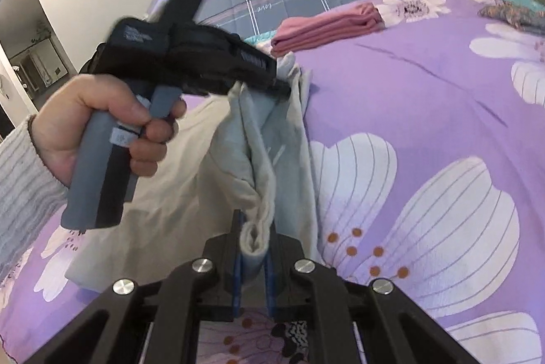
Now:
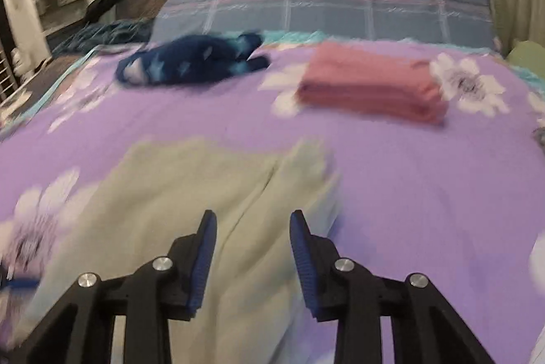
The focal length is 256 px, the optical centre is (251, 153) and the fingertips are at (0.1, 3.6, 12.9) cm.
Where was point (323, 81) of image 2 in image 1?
[287, 34]
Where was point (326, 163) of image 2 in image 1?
[299, 67]
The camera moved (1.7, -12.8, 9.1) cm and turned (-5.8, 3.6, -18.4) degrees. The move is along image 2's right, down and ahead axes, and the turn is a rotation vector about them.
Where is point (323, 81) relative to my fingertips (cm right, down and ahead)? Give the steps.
Same point in image 1: (287, 34)
Lens distortion: too large to triangulate
Estimated depth ≈ 29.7 cm
Right of the camera ≈ 8.8 cm
Down from the camera ≈ -8.8 cm
Offset = (right, down, depth) − fingertips = (8.8, -8.8, 29.7) − (0.1, 3.6, 12.9) = (8.7, -12.4, 16.8) cm
Is that point where the fingertips would close? no
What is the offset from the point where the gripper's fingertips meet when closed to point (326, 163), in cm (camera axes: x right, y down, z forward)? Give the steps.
Same point in image 1: (299, 67)
Lens distortion: small
With the camera's turn undone = (299, 67) rotated by (5.8, -3.6, 18.4) degrees = (314, 57)
Shift in y = 57 − 163 = -106 px
Pixels from centre = 57 − 153 = -96 px
Depth = (focal length × move down − pixels from centre × move ahead) / shift = (256 × (-12.8) − (-96) × 9.1) / (-106) = (-3276.8 − (-873.6)) / (-106) = -2403.2 / (-106) = 22.7 cm
Right of the camera ≈ 6.8 cm
Down from the camera ≈ 0.9 cm
Offset = (right, down, depth) − fingertips = (6.8, 0.9, 22.7) − (0.1, 3.6, 12.9) = (6.7, -2.7, 9.8) cm
Is that point where the fingertips would close? no
